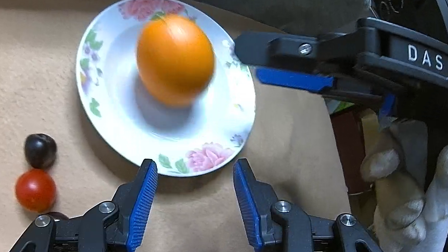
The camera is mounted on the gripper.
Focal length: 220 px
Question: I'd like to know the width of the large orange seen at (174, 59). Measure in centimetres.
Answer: 6.5 centimetres

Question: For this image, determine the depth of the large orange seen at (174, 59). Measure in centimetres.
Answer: 14.6 centimetres

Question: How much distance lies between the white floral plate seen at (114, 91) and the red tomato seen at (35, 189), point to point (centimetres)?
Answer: 10.1 centimetres

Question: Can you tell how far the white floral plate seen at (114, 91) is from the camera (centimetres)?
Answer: 17.6 centimetres

